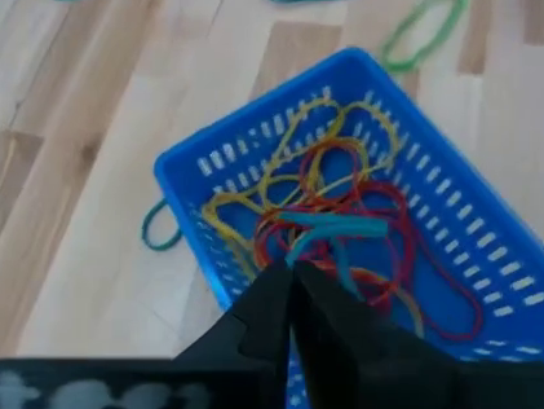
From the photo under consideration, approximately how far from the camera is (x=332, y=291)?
0.284ft

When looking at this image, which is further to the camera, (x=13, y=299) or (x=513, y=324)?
(x=13, y=299)

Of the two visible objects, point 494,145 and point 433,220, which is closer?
point 433,220

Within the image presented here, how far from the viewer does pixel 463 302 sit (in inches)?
7.99

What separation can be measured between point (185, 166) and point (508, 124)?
0.18 meters

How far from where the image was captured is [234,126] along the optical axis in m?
0.20

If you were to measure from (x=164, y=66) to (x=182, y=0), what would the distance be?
2.35 inches

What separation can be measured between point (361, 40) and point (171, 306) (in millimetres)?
200

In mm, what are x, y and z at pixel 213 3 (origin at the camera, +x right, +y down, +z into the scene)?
(-42, -144, 299)

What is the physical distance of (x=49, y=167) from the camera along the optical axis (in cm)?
26.6

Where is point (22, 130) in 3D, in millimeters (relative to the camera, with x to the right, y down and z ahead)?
(-172, -51, 280)

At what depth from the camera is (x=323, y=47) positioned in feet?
0.89

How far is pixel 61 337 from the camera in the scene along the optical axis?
0.22 meters

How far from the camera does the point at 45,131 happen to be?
0.28 meters

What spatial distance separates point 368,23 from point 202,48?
112mm

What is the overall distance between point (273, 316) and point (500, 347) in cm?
14.7

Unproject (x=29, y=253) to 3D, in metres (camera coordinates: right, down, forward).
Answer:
(-0.147, 0.029, 0.246)

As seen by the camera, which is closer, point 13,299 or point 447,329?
point 447,329

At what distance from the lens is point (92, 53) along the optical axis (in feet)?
0.97

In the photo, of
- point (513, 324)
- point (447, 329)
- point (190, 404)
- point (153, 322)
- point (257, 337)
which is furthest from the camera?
point (153, 322)

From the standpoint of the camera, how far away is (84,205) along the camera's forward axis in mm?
253

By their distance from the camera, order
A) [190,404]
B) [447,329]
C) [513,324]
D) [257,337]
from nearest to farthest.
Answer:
[190,404], [257,337], [513,324], [447,329]

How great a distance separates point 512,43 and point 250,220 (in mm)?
190
